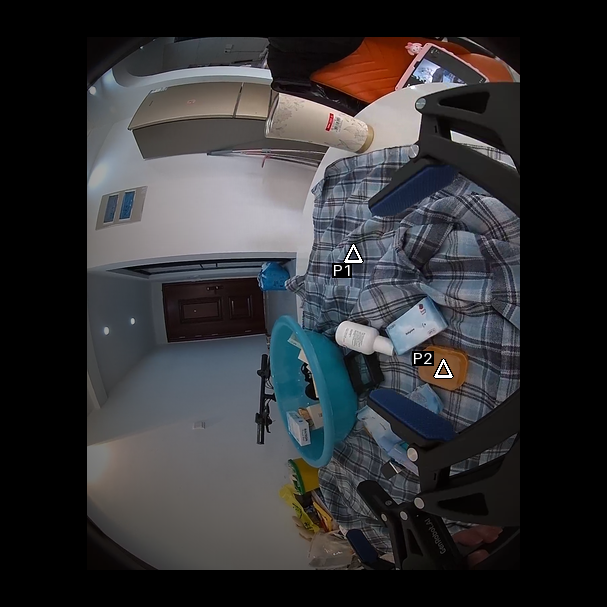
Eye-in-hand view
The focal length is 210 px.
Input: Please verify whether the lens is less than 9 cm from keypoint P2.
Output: No
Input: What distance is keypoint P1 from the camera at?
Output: Approximately 31.0 cm
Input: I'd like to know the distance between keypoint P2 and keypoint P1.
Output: Approximately 21.2 cm
